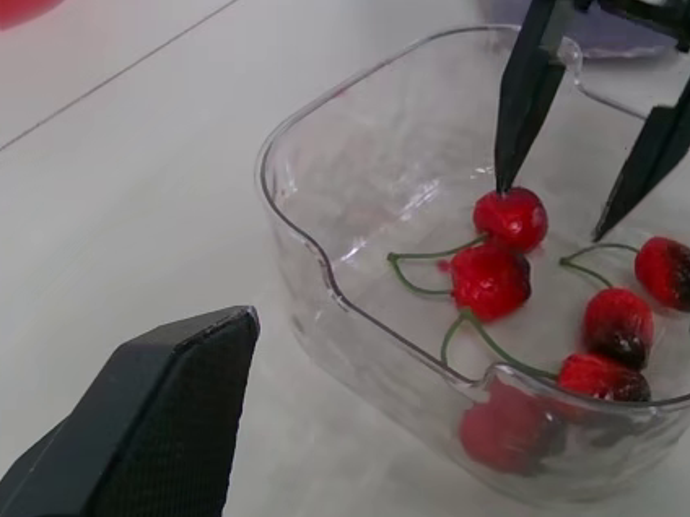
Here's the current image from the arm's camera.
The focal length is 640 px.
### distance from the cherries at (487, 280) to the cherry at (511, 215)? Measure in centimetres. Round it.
3 centimetres

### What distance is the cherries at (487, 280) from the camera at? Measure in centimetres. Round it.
24 centimetres

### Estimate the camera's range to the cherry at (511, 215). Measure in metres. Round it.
0.26 metres

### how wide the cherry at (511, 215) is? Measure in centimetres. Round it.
3 centimetres

